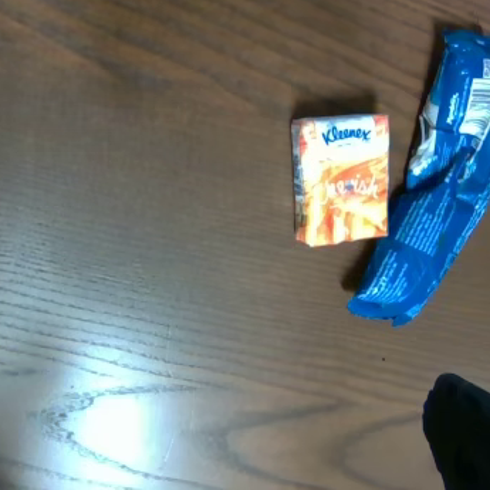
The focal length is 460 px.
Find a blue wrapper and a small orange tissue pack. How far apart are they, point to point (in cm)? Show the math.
Blue wrapper: at (442, 171), depth ≈ 28.6 cm
Small orange tissue pack: at (343, 179), depth ≈ 26.7 cm
Gap across the image ≈ 6.9 cm
Depth gap = 28.6 − 26.7 = 1.9 cm
Straight-line distance = √(gap across the image² + depth gap²) = √(6.9² + 1.9²) = 7.2 cm
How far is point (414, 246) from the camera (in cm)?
28.5
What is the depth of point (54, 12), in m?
0.243
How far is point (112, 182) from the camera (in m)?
0.269
